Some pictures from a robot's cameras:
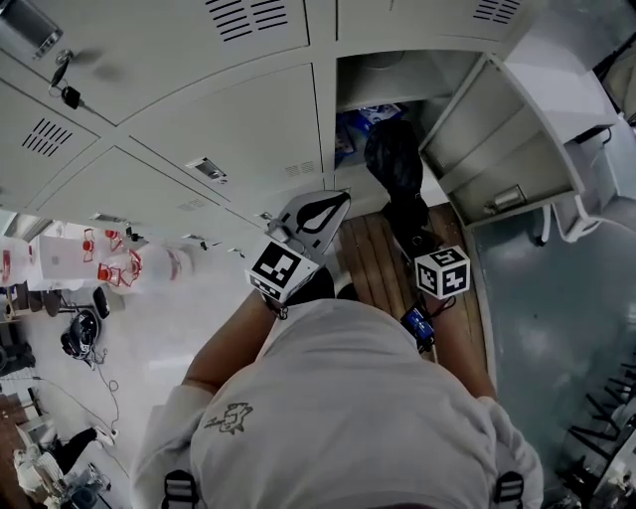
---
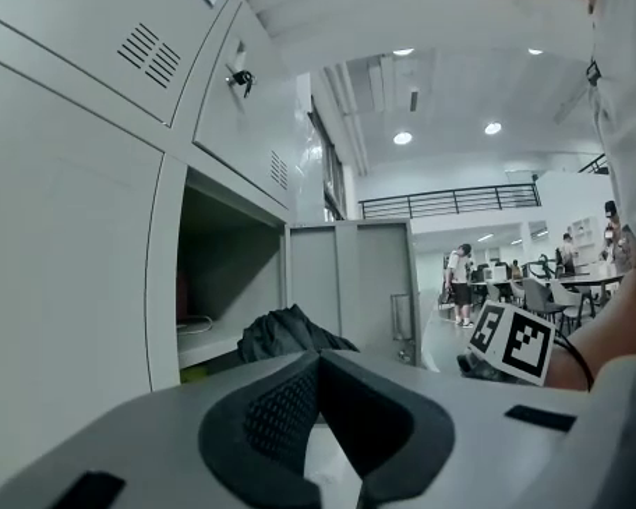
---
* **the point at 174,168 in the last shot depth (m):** 0.18
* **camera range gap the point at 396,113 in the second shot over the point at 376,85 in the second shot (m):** 0.63
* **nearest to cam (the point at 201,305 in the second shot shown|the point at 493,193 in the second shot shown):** point at 201,305 in the second shot shown
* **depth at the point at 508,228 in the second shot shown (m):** 4.68
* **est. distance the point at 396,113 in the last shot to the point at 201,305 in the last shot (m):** 5.25
